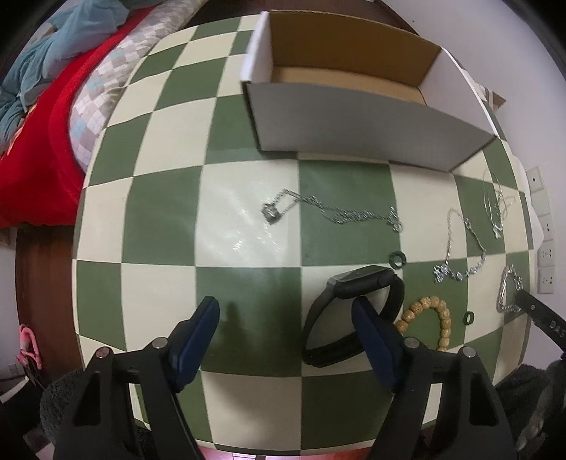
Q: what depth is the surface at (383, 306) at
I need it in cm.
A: 14.4 cm.
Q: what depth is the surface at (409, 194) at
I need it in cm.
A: 17.5 cm.
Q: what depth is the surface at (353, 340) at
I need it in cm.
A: 13.5 cm.
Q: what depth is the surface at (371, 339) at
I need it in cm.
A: 8.1 cm.
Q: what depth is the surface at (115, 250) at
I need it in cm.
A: 15.1 cm.
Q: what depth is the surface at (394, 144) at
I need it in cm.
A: 14.2 cm.
